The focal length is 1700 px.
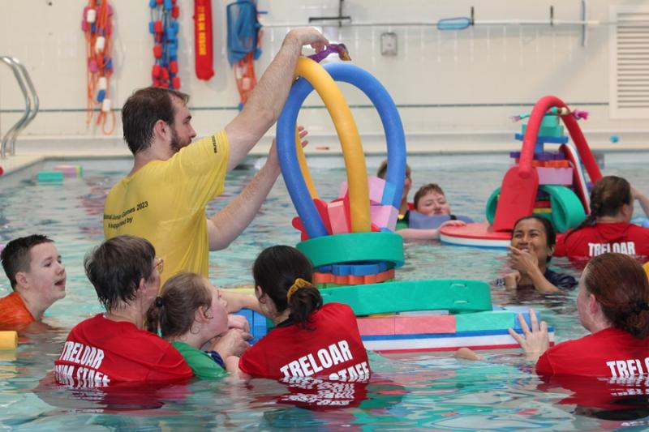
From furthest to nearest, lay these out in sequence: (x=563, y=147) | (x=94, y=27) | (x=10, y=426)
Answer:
(x=94, y=27) > (x=563, y=147) > (x=10, y=426)

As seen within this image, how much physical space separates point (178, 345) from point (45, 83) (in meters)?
18.8

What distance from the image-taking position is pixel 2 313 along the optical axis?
342 inches

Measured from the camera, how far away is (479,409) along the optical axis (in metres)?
6.30

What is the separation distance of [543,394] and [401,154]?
7.70 feet

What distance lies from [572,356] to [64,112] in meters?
19.2

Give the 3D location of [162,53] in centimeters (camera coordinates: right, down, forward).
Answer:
(-236, -237, 2481)

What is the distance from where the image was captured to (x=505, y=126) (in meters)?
25.6

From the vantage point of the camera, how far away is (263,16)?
25460mm

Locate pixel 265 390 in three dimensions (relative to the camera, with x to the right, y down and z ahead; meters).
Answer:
(-0.23, 0.68, 6.65)

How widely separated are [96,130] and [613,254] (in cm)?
1930

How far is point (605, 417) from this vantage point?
6.01 meters

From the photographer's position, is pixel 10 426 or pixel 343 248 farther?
pixel 343 248

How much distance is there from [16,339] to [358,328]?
6.25 ft

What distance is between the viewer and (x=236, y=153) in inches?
278

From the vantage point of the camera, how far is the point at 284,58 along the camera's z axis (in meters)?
7.20

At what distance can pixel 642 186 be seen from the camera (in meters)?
19.1

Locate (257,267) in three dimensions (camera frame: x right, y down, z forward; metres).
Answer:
(-0.26, 0.20, 6.73)

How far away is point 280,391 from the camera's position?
663 cm

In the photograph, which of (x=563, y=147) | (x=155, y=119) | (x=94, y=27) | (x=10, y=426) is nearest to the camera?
(x=10, y=426)

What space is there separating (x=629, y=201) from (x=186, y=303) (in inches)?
197

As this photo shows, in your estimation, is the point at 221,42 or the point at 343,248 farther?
the point at 221,42
